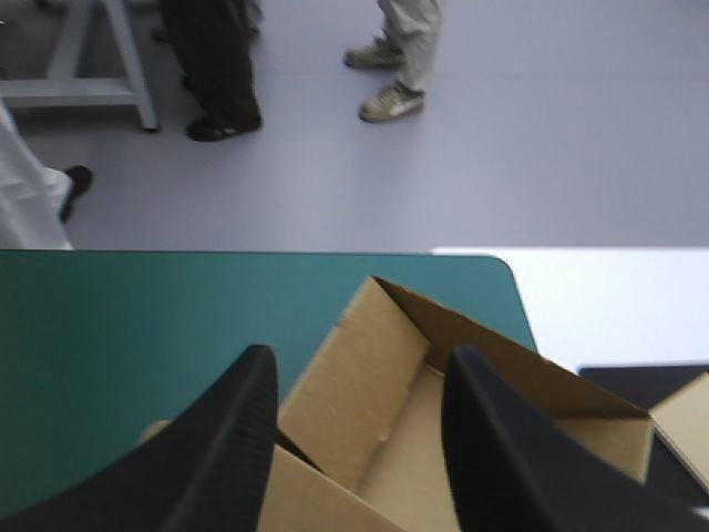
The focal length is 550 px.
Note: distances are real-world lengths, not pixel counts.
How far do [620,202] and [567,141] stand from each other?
31.0cm

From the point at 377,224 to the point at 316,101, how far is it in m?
0.63

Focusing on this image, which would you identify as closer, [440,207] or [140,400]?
[140,400]

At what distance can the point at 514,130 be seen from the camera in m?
2.00

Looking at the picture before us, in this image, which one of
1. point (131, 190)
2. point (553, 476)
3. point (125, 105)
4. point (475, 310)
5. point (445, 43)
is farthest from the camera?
point (445, 43)

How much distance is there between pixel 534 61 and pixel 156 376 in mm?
2164

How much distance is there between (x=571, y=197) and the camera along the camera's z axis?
180.0cm

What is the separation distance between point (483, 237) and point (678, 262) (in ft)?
2.44

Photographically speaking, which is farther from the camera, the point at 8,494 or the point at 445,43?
the point at 445,43

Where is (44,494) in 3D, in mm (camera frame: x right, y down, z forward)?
(-281, 232, 503)

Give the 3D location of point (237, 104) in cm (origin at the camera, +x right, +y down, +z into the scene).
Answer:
(-36.1, -42.3, 171.1)

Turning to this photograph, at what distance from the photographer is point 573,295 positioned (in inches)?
34.42

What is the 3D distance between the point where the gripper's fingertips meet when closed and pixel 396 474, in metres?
0.46

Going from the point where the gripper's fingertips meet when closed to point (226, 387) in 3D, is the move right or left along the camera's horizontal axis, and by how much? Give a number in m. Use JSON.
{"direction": "left", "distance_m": 0.024}

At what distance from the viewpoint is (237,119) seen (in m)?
1.76

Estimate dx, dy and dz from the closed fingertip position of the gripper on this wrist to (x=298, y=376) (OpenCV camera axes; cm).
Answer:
(-6.1, 11.5, 47.1)

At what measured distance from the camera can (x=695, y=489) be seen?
580 millimetres

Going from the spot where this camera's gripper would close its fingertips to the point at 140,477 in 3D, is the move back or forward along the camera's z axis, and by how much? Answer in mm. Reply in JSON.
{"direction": "back", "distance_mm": 51}

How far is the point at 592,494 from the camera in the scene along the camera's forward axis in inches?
2.67

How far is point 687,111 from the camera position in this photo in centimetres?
216.0

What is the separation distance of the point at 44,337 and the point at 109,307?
2.75 inches

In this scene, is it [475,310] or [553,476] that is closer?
[553,476]

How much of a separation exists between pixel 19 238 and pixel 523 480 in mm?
736

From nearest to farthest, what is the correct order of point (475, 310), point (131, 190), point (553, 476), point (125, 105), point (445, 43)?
point (553, 476) → point (475, 310) → point (131, 190) → point (125, 105) → point (445, 43)

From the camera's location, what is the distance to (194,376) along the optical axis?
587 mm

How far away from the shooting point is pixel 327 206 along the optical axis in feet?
5.51

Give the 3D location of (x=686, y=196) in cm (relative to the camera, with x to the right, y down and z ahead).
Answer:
(111.0, -14.6, 184.4)
